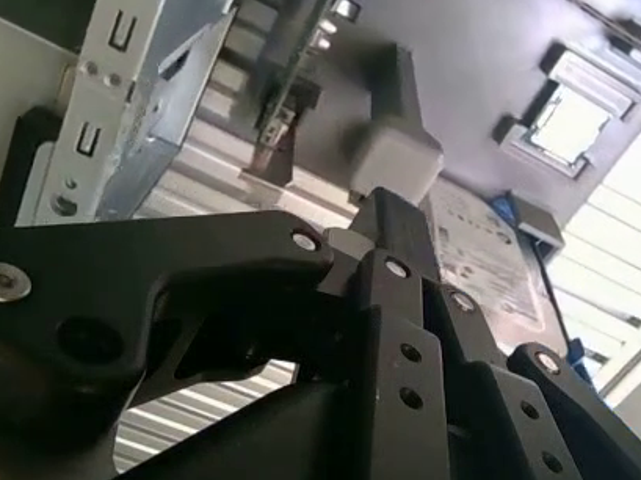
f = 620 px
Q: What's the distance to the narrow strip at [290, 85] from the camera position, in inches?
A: 11.3 in.
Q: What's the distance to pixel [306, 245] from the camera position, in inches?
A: 4.5 in.
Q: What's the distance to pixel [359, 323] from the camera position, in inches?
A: 3.9 in.
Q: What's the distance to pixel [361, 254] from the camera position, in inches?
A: 5.1 in.
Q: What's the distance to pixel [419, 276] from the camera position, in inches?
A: 4.7 in.
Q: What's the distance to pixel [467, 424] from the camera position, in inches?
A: 3.6 in.
